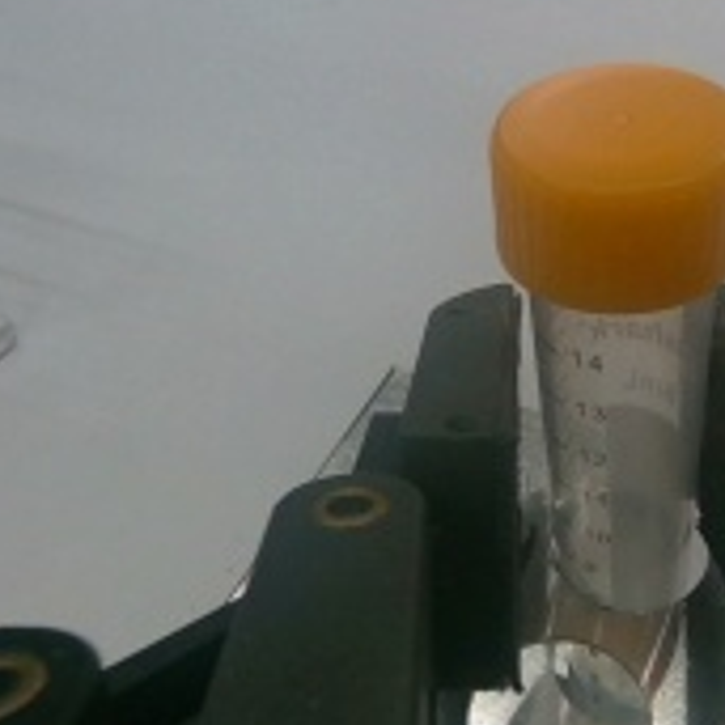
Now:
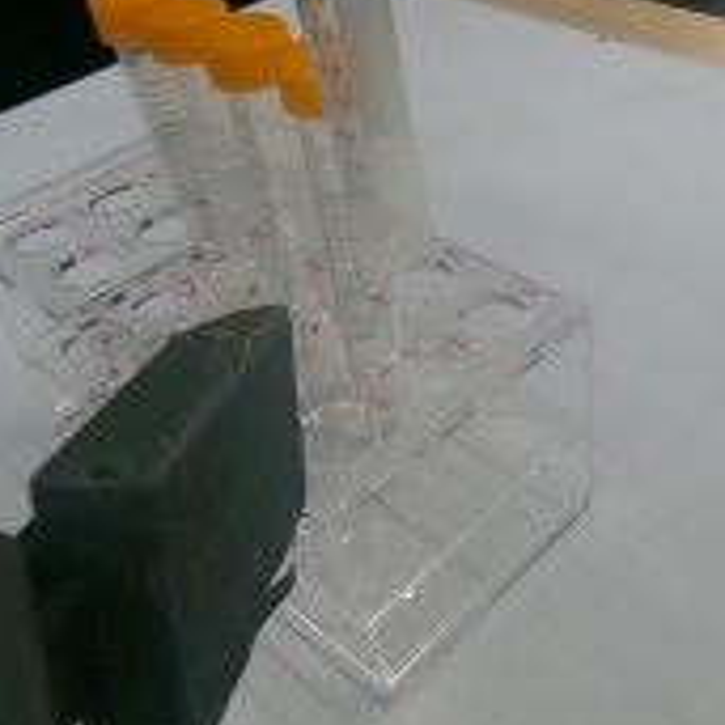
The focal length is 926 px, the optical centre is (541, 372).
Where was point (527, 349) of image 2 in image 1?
out of view
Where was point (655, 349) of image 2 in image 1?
[123, 183]
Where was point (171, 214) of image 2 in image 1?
out of view
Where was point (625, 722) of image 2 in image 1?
[20, 543]
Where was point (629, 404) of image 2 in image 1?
[83, 238]
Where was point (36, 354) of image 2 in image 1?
out of view
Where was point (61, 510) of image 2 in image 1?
on the gripper
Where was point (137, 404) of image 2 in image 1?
on the gripper
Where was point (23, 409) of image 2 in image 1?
out of view
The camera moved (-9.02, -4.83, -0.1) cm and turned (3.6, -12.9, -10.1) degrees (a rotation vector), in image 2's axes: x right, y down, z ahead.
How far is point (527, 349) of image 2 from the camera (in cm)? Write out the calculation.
In image 1: out of view, so can't triangulate
Estimated depth ≈ 20.4 cm
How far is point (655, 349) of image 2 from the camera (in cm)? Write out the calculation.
In image 1: (123, 183)
Lens distortion: small
Without the rotation = (123, 183) rotated by (-3.6, 12.9, 10.1) degrees = (387, 206)
Disparity in x = 387 - 655 = -268 px
Pixels from centre = 387 - 541 = -154 px
Depth = (focal length * move right - pixels from centre * move ahead) / disparity = (926 * (-9.02) - (-154) * (-0.1)) / (-268) = (-8352.52 - 15.4) / (-268) = -8367.92 / (-268) = 31.2 cm
